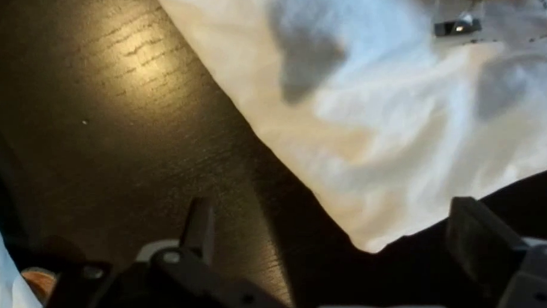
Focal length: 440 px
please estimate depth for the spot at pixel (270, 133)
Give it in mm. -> 233 mm.
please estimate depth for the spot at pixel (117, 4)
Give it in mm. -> 220 mm.
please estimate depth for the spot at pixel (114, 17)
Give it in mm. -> 223 mm.
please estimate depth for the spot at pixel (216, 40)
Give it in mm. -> 209 mm.
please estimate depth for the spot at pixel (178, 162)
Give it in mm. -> 267 mm.
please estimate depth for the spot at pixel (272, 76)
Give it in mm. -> 215 mm.
